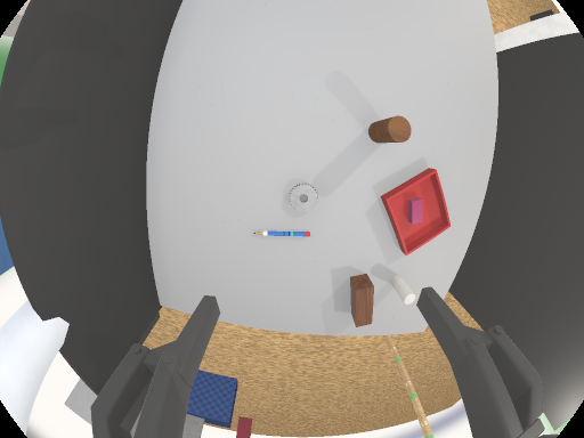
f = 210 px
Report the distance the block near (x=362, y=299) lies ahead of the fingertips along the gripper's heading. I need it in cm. Projected onto the approach axis, the distance from the fingertips to the block near (x=362, y=299) comes to 22.8 cm.
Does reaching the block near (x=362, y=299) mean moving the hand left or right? For alignment with the block near (x=362, y=299), the direction of travel is right.
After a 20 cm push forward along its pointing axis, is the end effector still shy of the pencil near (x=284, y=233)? yep
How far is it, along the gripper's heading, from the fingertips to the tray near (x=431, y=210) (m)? The gripper's remaining advance to be level with the tray near (x=431, y=210) is 0.282 m.
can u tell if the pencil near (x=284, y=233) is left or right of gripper To bring the tool in line with the pencil near (x=284, y=233), nudge it left.
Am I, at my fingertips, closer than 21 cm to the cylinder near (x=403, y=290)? nope
